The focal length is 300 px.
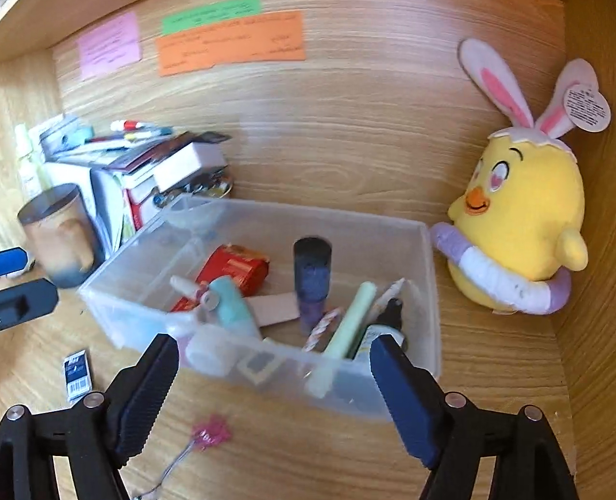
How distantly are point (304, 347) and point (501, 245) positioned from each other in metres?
0.18

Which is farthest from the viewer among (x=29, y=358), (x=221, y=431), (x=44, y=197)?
(x=44, y=197)

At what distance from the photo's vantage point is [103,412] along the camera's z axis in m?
0.06

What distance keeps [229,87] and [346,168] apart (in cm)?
18.5

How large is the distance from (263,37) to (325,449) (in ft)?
1.36

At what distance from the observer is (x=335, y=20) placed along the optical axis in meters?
0.26

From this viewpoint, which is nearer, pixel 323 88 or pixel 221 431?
pixel 221 431

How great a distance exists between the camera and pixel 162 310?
0.27 meters

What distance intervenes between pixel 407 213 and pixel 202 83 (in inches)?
12.75

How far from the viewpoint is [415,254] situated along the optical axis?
27.0cm

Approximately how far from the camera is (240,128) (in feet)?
1.21

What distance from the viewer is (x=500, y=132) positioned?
226 millimetres

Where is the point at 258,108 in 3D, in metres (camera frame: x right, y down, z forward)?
(-0.058, -0.181, 0.347)

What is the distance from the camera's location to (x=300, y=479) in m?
0.15

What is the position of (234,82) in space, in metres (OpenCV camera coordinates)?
(-0.087, -0.217, 0.331)

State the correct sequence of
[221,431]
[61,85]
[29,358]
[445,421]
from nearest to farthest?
1. [445,421]
2. [221,431]
3. [29,358]
4. [61,85]

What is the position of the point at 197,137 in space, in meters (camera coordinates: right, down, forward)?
(-0.134, -0.141, 0.333)

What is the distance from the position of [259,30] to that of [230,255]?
272 mm

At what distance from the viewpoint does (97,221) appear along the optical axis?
305 millimetres

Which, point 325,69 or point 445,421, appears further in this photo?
point 325,69

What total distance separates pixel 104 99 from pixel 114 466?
0.54m

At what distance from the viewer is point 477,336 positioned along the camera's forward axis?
9.65 inches

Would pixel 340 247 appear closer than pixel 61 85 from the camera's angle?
Yes
